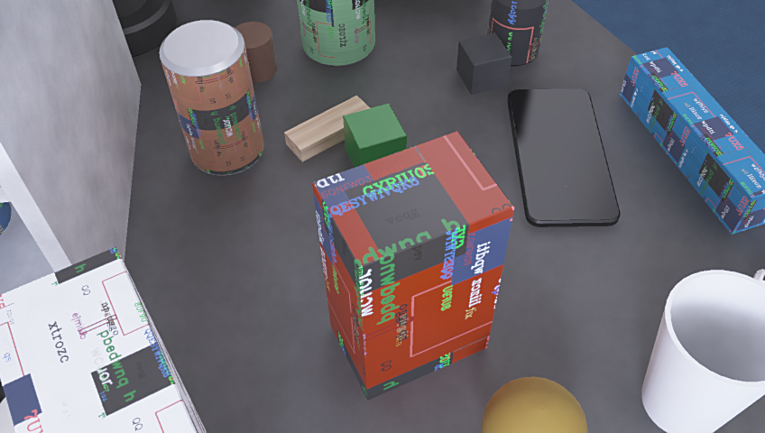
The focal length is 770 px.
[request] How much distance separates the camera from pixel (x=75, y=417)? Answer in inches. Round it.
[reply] 12 inches.
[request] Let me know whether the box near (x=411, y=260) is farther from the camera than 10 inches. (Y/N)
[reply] Y.
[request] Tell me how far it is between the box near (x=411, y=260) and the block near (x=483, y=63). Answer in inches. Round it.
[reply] 13 inches.
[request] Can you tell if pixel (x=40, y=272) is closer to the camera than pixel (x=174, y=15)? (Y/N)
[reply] Y.
